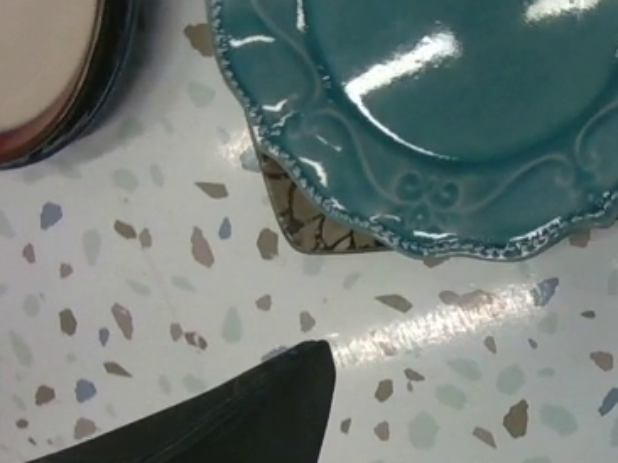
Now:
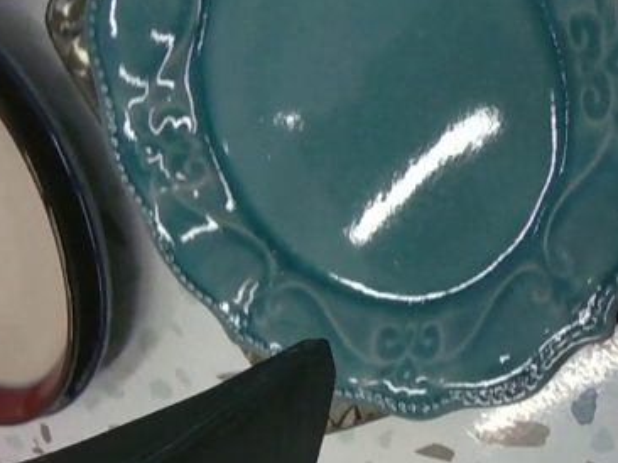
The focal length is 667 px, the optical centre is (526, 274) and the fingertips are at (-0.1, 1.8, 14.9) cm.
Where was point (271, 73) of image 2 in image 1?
out of view
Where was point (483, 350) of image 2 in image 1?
[497, 213]
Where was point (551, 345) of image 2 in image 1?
[558, 222]
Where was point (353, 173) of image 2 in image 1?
[423, 30]
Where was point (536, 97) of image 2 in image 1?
[611, 20]
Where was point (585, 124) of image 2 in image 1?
out of view
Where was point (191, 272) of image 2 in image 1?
[239, 73]
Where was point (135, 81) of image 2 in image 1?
out of view
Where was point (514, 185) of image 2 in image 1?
[565, 85]
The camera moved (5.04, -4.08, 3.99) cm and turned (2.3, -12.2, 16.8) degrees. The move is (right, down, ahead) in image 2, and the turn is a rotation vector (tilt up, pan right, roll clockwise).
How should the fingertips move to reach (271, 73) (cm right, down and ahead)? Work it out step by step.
In image 1: out of view, so can't triangulate
Estimated depth ≈ 21.9 cm
Right of the camera = (x - centre x) · depth / focal length = (271 - 526) · 21.9 / 667 = -8.4 cm
Down from the camera = (y - centre y) · depth / focal length = (73 - 274) · 21.9 / 667 = -6.6 cm
Offset = (right, down, depth) - fingertips = (-8.4, -6.6, 21.9) - (-0.1, 1.8, 14.9) = (-8.3, -8.4, 7.0) cm
Between the fingers? no
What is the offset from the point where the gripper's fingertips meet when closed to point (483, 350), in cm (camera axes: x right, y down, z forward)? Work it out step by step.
In image 1: (497, 213)
Lens distortion: small
Corrected for the turn = (497, 213) rotated by (-2.3, 12.2, -16.8) degrees = (625, 229)
Parallax in x = 625 - 483 = 142 px
Pixels from centre = 625 - 526 = 99 px
Depth = (focal length · move right - pixels from centre · move ahead) / parallax = (667 · 5.04 - 99 · 3.99) / 142 = (3361.68 - 395.01) / 142 = 2966.67 / 142 = 20.9 cm
Right of the camera = (x - centre x) · depth / focal length = (483 - 526) · 20.9 / 667 = -1.3 cm
Down from the camera = (y - centre y) · depth / focal length = (350 - 274) · 20.9 / 667 = 2.4 cm
Offset = (right, down, depth) - fingertips = (-1.3, 2.4, 20.9) - (-0.1, 1.8, 14.9) = (-1.2, 0.6, 6.0) cm
Between the fingers? no
